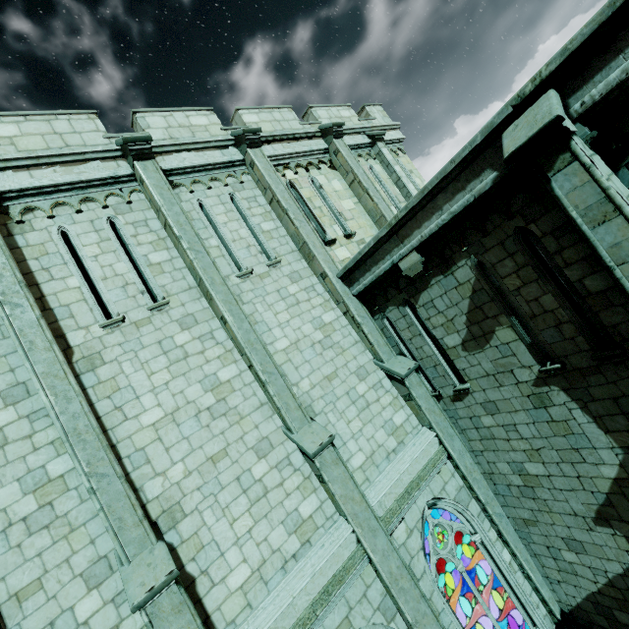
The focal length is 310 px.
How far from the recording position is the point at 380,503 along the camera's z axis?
6.83 metres

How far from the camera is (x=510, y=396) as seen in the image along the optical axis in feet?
22.4

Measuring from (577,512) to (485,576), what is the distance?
9.88ft

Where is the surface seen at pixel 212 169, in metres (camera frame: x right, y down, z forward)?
(-2.95, -4.20, 9.12)

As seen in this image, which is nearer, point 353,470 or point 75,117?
point 353,470

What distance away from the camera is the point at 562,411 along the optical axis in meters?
6.11

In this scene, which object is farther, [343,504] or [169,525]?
[343,504]

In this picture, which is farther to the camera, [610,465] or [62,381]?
[610,465]

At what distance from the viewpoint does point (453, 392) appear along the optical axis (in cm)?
796

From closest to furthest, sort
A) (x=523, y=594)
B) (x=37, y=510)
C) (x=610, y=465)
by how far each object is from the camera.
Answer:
(x=37, y=510), (x=610, y=465), (x=523, y=594)

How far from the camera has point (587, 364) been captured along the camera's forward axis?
552 cm

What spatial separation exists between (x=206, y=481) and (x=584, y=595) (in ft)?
28.5

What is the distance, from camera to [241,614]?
5352 millimetres

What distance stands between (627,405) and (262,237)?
8589mm

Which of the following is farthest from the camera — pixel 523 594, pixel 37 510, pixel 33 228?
pixel 523 594

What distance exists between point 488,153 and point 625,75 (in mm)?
1662

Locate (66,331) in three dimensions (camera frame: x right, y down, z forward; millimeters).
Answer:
(-4876, 338, 6180)

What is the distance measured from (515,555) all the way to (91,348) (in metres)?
10.8

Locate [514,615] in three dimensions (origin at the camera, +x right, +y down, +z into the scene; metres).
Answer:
(5.00, 7.53, 7.86)

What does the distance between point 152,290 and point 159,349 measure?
1.48 meters

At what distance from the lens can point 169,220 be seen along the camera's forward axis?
24.2 feet

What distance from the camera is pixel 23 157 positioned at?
6723mm

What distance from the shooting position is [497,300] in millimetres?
6223
